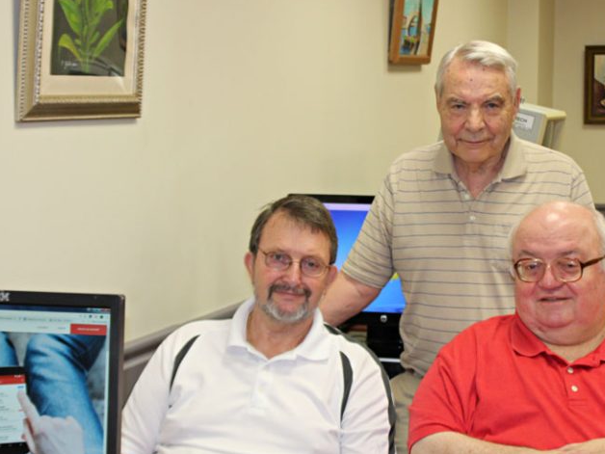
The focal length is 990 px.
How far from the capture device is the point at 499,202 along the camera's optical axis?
270 centimetres

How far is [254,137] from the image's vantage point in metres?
3.20

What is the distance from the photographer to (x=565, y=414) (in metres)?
2.14

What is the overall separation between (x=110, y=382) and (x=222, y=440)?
64cm

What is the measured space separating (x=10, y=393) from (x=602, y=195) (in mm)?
6080

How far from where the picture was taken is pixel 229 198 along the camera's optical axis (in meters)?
3.06

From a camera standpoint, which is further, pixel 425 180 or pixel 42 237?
pixel 425 180

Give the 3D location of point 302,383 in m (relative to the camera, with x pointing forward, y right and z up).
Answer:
(2.19, 0.00, -0.34)

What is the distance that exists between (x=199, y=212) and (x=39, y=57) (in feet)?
2.96

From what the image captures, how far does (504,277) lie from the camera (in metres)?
2.68

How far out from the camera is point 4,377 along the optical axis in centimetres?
157

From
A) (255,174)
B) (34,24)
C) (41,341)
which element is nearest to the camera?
(41,341)

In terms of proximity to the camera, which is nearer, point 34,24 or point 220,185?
point 34,24

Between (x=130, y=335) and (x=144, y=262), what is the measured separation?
0.19 metres

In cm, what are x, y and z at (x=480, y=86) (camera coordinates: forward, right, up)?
(265, 48, 38)

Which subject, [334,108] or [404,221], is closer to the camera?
[404,221]

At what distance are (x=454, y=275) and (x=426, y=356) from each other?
245mm

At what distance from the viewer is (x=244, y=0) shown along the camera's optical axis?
10.1ft

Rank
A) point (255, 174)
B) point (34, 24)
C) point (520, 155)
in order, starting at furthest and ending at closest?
point (255, 174), point (520, 155), point (34, 24)

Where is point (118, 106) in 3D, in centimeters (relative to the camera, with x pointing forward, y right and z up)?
(239, -44, 29)

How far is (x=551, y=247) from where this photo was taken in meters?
2.21

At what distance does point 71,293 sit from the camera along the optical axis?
158 centimetres

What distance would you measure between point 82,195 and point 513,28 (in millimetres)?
4689
